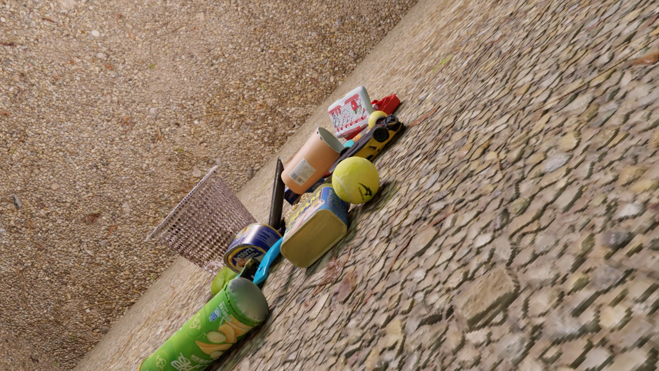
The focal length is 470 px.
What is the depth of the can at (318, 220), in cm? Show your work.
Edges: (284, 257), (344, 201)
Physical span ≈ 11.5 cm
Span in pixels = √((344 - 284)² + (257 - 201)²) = 82 px
Distance from the camera = focal length · physical span / span in pixels = 470 · 11.5 / 82 = 65.9 cm
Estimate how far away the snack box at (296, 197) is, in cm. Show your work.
Edges: (284, 193), (324, 182)
Physical span ≈ 9.1 cm
Span in pixels = √((324 - 284)² + (193 - 182)²) = 41 px
Distance from the camera = focal length · physical span / span in pixels = 470 · 9.1 / 41 = 104.3 cm
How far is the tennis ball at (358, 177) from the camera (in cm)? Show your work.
Edges: (355, 156), (355, 204)
Physical span ≈ 6.6 cm
Span in pixels = 204 - 156 = 48 px
Distance from the camera = focal length · physical span / span in pixels = 470 · 6.6 / 48 = 64.6 cm
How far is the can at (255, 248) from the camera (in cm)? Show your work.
Edges: (269, 225), (231, 270)
Physical span ≈ 10.6 cm
Span in pixels = √((269 - 231)² + (270 - 225)²) = 59 px
Distance from the camera = focal length · physical span / span in pixels = 470 · 10.6 / 59 = 84.4 cm
